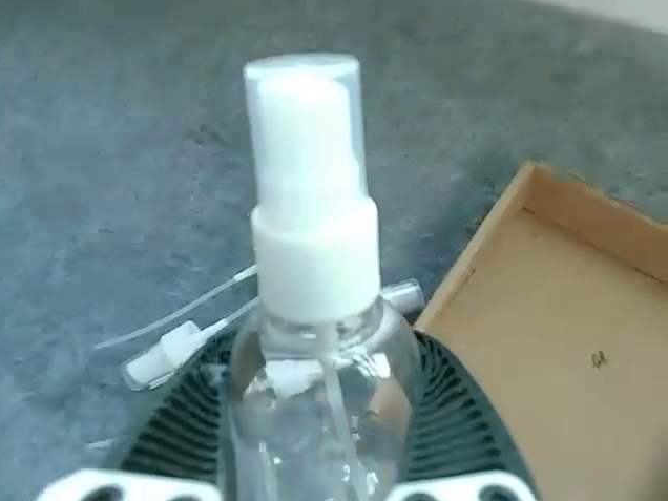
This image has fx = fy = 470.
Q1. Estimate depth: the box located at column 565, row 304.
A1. Looks like 9.9 inches.

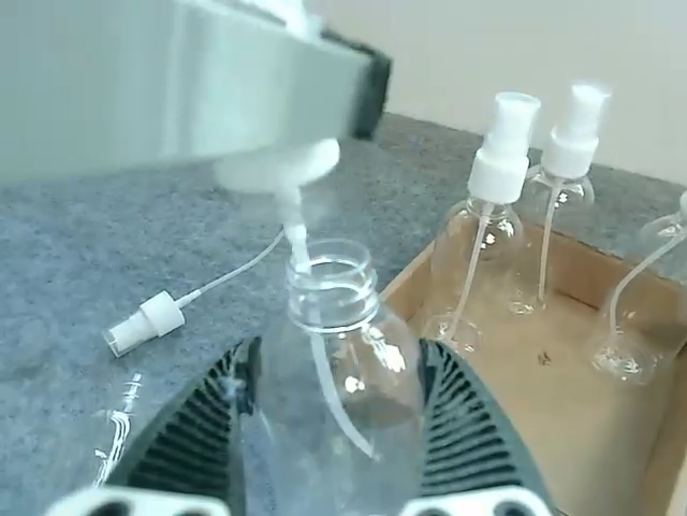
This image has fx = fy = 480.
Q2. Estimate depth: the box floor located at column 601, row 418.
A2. Looks like 9.8 inches.

